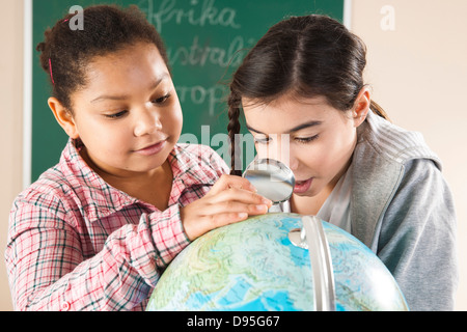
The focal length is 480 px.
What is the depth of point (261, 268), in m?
0.60
